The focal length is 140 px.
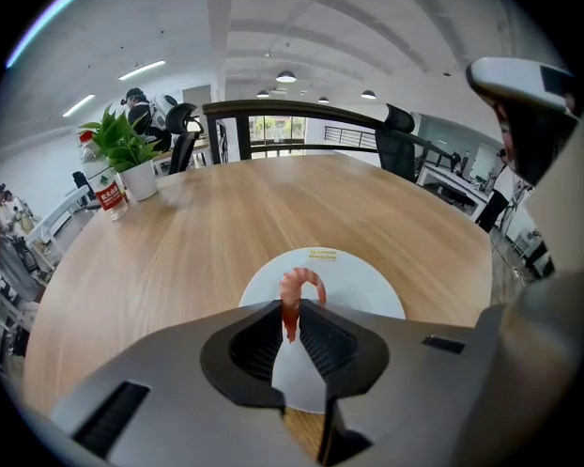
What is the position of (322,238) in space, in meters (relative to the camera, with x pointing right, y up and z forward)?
(0.047, -0.007, 0.213)

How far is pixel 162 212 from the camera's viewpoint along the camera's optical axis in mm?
250

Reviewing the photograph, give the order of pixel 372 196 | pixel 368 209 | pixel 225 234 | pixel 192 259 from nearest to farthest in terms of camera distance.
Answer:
pixel 192 259
pixel 225 234
pixel 368 209
pixel 372 196

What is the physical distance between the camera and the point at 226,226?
0.729 feet

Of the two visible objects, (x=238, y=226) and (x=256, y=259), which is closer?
(x=256, y=259)

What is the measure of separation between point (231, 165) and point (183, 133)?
369 mm

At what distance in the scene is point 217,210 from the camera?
10.15 inches

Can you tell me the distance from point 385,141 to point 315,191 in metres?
0.882

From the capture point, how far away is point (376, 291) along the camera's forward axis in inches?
5.55

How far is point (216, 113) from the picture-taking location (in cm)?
48.1

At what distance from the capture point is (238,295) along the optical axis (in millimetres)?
140

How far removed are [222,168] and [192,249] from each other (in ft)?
1.368

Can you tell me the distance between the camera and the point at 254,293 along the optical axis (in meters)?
0.139

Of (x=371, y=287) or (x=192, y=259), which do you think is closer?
(x=371, y=287)

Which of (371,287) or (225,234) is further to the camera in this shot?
(225,234)

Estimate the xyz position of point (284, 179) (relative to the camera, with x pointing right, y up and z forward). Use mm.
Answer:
(-20, 152, 388)

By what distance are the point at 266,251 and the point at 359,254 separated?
13.1cm

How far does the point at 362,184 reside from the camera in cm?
39.9

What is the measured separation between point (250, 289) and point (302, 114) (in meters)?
0.881

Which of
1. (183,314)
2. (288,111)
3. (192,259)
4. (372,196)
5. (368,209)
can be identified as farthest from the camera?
(288,111)

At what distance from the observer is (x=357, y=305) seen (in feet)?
0.448

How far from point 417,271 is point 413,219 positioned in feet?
0.545

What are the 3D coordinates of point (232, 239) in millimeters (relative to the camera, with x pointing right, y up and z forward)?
(-89, -8, 202)
